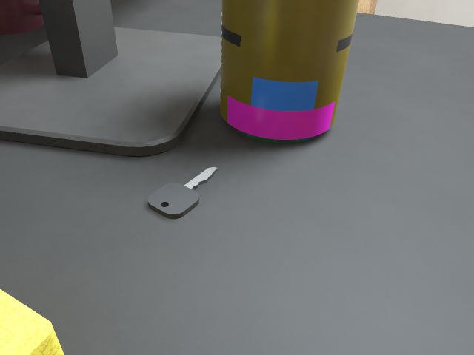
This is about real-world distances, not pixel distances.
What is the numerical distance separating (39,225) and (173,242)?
0.06m

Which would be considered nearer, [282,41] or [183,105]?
[282,41]

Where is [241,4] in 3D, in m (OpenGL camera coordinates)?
(0.003, 0.090, -0.201)

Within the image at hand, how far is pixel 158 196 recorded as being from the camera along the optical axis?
0.19 metres

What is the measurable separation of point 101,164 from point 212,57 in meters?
0.17

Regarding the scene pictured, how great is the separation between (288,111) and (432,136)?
107 millimetres

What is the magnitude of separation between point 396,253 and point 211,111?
0.16 m

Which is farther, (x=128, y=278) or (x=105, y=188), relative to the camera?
(x=105, y=188)

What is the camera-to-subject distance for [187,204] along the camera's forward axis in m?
0.19

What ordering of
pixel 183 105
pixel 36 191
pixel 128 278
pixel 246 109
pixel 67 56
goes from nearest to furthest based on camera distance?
pixel 128 278
pixel 36 191
pixel 246 109
pixel 183 105
pixel 67 56

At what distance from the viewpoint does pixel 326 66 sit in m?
0.21

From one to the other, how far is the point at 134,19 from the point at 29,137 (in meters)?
0.29

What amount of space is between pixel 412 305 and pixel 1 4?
17.52 inches

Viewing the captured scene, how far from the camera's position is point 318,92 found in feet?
0.73

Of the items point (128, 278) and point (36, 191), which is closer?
point (128, 278)

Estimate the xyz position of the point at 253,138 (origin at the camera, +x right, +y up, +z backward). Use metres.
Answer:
(0.011, 0.025, -0.247)

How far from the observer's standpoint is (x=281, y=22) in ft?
0.64

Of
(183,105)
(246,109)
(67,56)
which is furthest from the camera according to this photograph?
(67,56)

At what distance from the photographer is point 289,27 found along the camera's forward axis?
0.647 ft

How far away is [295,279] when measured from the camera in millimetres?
157

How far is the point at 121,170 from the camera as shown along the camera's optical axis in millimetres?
214

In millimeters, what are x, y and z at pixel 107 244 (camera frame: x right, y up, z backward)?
(-57, -29, -168)

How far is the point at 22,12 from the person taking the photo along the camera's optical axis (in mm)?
403
